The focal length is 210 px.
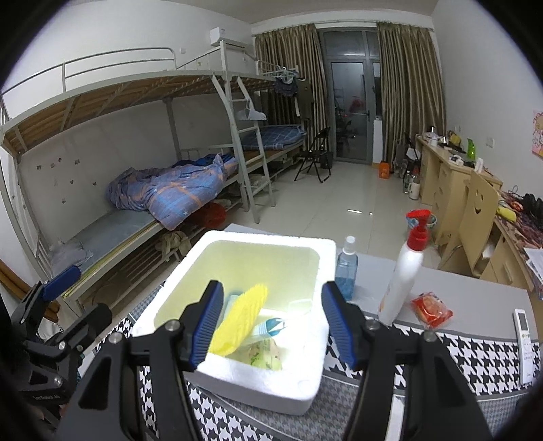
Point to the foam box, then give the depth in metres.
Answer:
(307, 249), 0.234 metres

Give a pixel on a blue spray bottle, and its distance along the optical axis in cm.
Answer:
(346, 267), 31.2 cm

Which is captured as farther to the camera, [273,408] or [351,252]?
[351,252]

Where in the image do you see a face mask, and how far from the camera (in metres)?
(271,325), 0.214 metres

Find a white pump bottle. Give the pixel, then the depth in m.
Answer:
(405,271), 0.227 m

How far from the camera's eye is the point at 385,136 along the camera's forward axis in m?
2.858

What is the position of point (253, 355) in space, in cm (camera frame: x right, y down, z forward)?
(-2.4, 16.2, 23.6)

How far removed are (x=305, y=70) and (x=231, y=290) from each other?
3.860 meters

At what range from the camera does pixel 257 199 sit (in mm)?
2499

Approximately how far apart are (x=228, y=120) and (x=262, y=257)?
3303 millimetres

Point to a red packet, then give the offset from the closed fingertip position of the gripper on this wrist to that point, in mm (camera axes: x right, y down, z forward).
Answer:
(432, 310), offset (276, 101, 131)

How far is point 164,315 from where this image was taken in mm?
178

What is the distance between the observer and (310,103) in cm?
303.8

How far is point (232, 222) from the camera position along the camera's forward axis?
212.8cm

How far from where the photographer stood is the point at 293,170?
10.924 ft

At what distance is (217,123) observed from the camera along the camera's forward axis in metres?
2.772

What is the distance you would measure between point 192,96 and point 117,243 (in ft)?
7.274

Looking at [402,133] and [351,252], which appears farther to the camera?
[402,133]

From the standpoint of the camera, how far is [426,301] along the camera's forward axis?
11.09 inches

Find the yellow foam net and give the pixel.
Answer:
(239, 321)

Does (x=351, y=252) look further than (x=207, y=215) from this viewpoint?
No

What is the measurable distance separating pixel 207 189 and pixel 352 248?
1.322m

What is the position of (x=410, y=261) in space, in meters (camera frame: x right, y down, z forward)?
(0.178, 0.039, 0.223)
